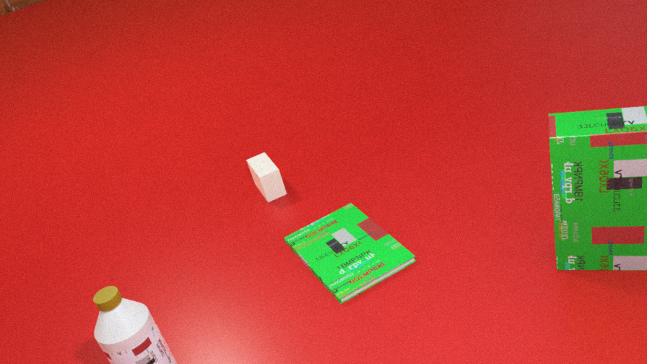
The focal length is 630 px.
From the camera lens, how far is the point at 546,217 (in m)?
0.91

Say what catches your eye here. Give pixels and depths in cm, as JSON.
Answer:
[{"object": "book", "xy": [349, 252], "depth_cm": 93.6}, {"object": "bottle", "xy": [128, 331], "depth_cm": 74.7}, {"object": "block", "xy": [266, 177], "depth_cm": 109.9}]

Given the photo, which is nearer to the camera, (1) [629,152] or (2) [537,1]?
(1) [629,152]

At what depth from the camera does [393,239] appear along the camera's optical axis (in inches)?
36.87

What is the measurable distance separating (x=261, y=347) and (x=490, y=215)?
39.2 cm

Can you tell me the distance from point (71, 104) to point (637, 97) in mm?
1471

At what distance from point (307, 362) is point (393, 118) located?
2.044ft

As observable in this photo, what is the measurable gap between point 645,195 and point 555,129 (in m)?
0.13

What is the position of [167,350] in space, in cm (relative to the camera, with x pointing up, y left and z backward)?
(-21.6, 20.1, -80.4)

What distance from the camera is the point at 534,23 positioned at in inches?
59.21

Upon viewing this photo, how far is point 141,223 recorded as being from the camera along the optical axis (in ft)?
3.83

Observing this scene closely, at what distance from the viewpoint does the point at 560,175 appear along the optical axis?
2.414 ft

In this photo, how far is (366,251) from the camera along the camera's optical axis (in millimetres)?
927

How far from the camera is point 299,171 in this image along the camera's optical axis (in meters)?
1.19

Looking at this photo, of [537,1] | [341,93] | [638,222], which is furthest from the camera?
[537,1]

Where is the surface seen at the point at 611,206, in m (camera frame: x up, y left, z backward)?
(-0.029, -0.341, -0.741)

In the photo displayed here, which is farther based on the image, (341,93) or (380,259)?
(341,93)

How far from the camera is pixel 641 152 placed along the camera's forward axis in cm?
69.3
